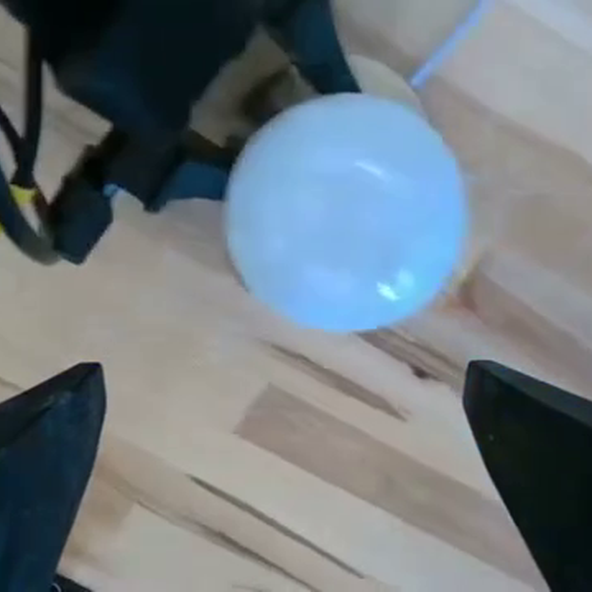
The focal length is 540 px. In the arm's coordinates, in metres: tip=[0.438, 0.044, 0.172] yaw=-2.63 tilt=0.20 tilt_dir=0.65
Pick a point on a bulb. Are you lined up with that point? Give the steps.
Bulb: at (346, 189)
Spot straight below the gripper: (307, 330)
Gap right in the picture ≈ 0.007 m
Gap up in the picture ≈ 0.035 m
Picture right, in the arm's axes = (cos(yaw), sin(yaw)) = (cos(-2.63), sin(-2.63)) = (-0.872, -0.490)
Picture up, in the arm's axes = (-sin(yaw), cos(yaw)) = (0.490, -0.872)
Move = gap right · picture right + gap up · picture up = 0.007 · (-0.872, -0.490) + 0.035 · (0.490, -0.872) = (0.011, -0.034) m
Target = tip + move = (0.438, 0.044) + (0.011, -0.034) = (0.449, 0.010) m
Distance to move = √(0.011² + (-0.034)²) = 0.036 m
Lined up (within 0.02 m)? 0.036 ≥ 0.02, so no
